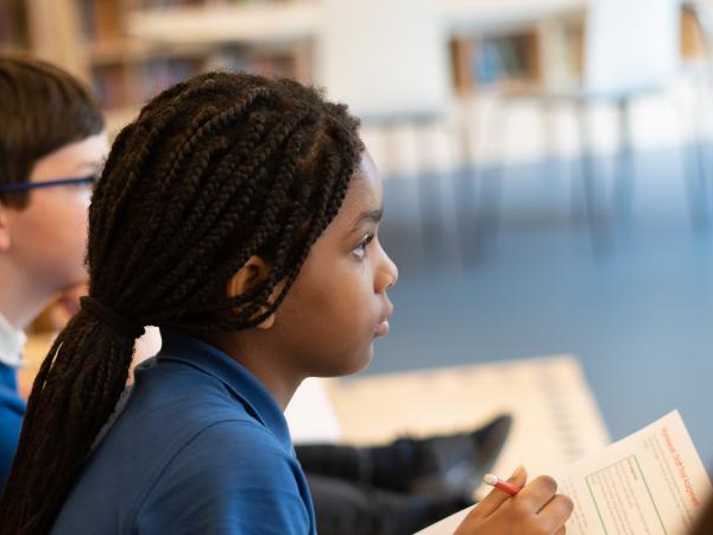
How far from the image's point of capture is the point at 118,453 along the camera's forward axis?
1.00 metres

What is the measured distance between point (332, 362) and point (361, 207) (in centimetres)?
13

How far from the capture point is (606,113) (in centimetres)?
753

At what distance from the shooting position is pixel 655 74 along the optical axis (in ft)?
16.5

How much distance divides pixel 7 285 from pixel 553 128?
20.2ft

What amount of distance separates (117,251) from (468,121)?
635 centimetres

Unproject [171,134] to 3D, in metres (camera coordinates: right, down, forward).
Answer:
(-0.14, -0.10, 1.05)

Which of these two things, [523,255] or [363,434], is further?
[523,255]

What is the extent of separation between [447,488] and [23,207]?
0.94 meters

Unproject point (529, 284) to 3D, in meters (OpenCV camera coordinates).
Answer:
(0.55, 0.05, 4.52)

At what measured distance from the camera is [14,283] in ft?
5.20

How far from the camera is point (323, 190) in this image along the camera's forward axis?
1058mm

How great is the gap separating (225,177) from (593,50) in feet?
13.4

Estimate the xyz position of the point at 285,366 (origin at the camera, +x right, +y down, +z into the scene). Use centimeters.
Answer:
(-6, 8, 112)

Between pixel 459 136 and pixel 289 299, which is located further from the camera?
pixel 459 136

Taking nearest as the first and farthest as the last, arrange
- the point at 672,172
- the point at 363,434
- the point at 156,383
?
the point at 156,383, the point at 363,434, the point at 672,172

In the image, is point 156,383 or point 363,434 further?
point 363,434

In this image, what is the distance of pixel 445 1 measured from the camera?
5.60 meters

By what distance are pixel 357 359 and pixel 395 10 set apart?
3.86m

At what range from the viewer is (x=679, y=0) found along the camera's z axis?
18.0 feet

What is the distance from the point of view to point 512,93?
5601 mm

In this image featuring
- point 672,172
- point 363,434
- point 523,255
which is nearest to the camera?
point 363,434

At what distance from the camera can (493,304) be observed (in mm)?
4302
